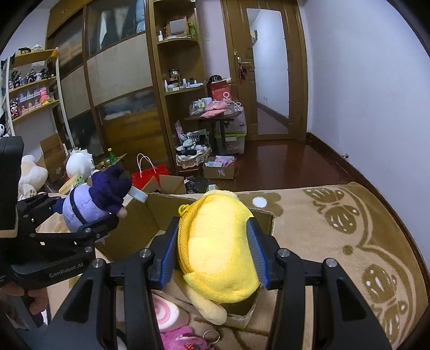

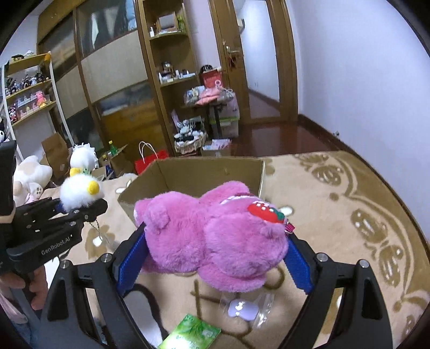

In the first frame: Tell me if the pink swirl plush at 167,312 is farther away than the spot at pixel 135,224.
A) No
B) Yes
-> A) No
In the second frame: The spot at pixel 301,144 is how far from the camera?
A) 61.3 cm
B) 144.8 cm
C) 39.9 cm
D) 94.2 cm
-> B) 144.8 cm
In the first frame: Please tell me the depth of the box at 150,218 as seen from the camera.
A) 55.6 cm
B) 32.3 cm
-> B) 32.3 cm
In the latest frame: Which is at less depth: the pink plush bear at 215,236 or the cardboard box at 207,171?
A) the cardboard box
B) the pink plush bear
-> B) the pink plush bear
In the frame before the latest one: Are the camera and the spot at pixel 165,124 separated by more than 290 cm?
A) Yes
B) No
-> B) No
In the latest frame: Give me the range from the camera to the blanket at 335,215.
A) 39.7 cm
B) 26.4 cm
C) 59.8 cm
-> B) 26.4 cm
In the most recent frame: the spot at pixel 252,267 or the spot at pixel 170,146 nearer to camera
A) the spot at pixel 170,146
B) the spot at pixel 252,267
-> B) the spot at pixel 252,267
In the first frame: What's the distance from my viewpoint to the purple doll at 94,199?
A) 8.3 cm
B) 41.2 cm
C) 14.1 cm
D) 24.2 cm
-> C) 14.1 cm
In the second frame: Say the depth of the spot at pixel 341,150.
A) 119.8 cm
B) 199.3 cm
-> A) 119.8 cm
